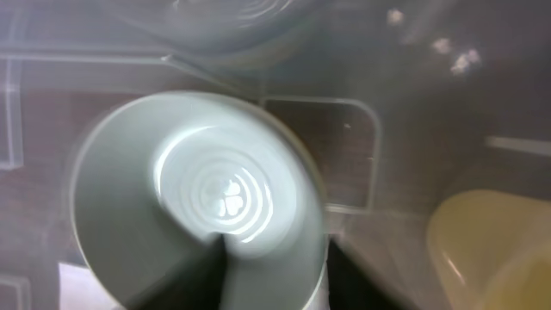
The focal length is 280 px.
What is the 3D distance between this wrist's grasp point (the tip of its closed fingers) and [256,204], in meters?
0.057

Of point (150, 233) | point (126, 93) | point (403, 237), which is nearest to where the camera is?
point (150, 233)

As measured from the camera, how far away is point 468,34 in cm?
15.7

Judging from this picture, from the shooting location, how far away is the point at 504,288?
0.170m

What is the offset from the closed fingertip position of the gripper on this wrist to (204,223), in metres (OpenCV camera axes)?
(-0.038, 0.004, 0.062)

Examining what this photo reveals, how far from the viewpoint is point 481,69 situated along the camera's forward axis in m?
0.158

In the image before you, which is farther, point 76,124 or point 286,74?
point 76,124

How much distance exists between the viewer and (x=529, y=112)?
15.6cm

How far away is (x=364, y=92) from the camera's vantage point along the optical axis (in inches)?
6.74

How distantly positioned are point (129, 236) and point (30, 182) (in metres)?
0.155

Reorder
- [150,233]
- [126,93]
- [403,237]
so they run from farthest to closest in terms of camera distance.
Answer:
1. [126,93]
2. [403,237]
3. [150,233]

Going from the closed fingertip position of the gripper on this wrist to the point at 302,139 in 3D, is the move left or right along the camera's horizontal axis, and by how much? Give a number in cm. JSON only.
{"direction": "right", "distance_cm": 1.9}

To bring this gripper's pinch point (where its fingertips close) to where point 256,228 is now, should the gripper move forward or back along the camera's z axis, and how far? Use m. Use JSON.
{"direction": "forward", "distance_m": 0.058}

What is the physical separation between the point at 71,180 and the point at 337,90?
216 millimetres

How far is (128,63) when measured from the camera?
198mm

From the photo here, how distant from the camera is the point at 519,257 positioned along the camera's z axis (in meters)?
0.166

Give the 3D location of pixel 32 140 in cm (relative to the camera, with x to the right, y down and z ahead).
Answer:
(-19.5, -1.1, 22.4)

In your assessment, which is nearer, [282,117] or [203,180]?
[203,180]

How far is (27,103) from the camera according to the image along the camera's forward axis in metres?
0.220

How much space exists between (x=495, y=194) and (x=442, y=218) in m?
0.033

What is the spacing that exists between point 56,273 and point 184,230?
16.9cm

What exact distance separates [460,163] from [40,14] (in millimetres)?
311

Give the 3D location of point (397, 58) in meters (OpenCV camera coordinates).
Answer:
(0.074, -0.057, 0.166)

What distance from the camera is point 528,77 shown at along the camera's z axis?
0.154 metres

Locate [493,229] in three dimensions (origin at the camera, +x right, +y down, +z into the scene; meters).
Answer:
(0.133, 0.046, 0.167)

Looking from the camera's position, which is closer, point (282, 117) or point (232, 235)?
point (232, 235)

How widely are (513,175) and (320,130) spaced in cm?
11.5
